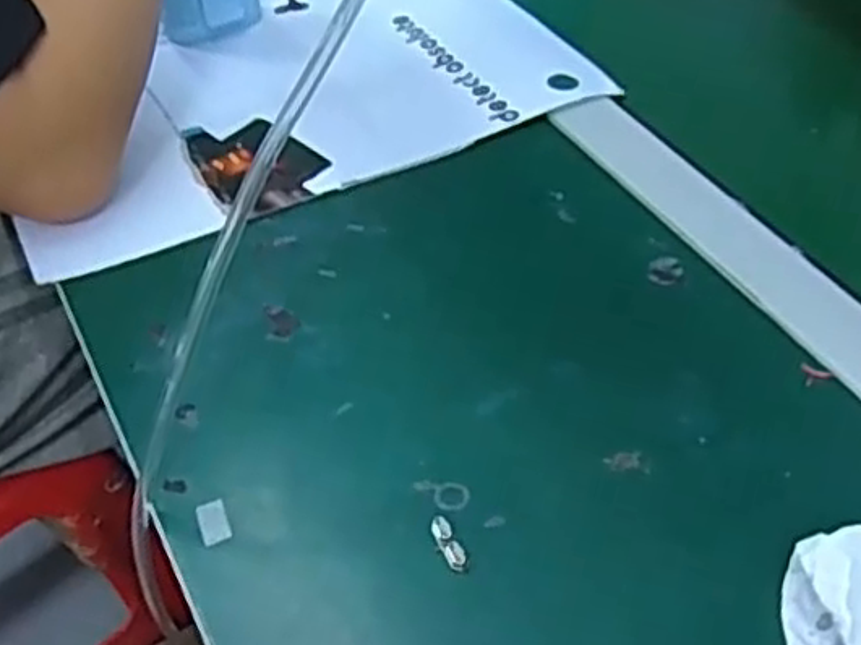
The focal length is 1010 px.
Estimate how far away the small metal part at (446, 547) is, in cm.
40.5
